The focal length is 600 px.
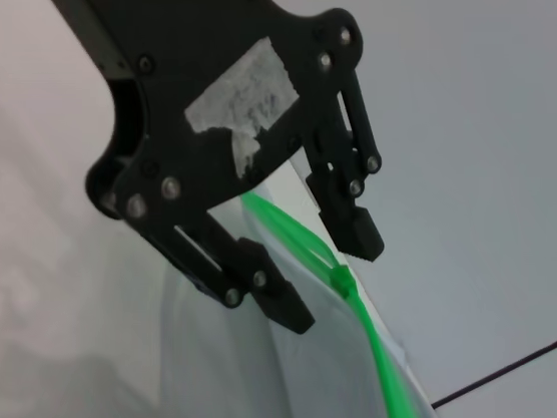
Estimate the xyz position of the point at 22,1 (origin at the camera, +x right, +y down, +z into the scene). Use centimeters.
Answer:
(-16.4, -13.3, 39.4)

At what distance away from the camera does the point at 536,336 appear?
0.397m

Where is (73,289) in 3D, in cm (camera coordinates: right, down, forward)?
(-10.1, 4.0, 30.1)

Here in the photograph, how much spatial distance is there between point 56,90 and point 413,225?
25.9 cm

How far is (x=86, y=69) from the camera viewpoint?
0.398m

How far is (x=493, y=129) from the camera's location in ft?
1.341

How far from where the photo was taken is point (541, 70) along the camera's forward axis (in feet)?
1.273

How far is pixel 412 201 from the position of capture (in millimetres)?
447

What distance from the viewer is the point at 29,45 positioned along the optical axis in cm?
37.6

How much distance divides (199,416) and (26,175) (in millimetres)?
154

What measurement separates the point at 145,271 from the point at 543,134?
261mm

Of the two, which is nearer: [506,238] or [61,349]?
[61,349]

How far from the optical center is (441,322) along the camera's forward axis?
0.438 metres

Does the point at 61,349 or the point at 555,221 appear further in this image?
the point at 555,221

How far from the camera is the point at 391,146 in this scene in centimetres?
45.6

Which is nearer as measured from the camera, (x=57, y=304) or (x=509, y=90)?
(x=57, y=304)

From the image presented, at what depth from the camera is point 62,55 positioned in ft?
1.282

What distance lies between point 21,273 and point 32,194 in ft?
0.156

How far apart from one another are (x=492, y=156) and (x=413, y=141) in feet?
0.191

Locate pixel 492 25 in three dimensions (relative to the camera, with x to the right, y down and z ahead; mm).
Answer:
(140, -120, 406)

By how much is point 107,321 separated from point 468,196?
0.835ft
